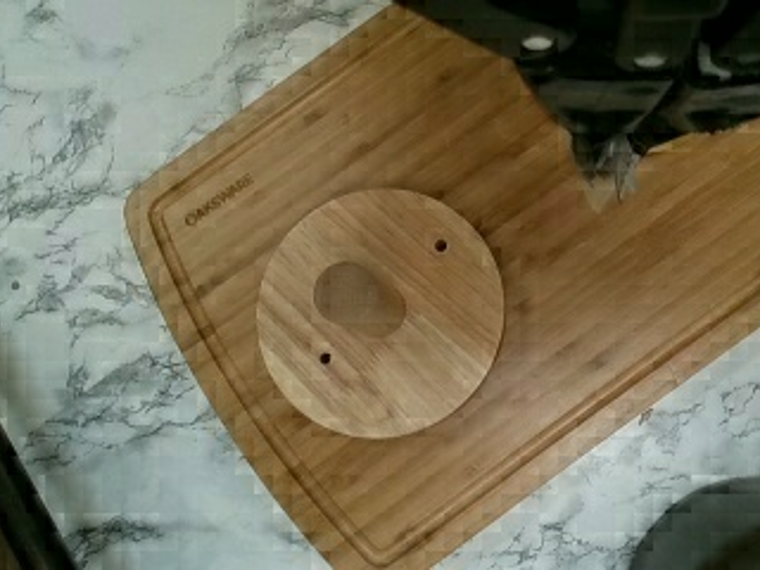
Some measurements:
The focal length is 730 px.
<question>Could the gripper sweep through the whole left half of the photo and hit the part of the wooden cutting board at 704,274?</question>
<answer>no</answer>
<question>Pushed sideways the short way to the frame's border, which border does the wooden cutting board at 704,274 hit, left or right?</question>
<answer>right</answer>
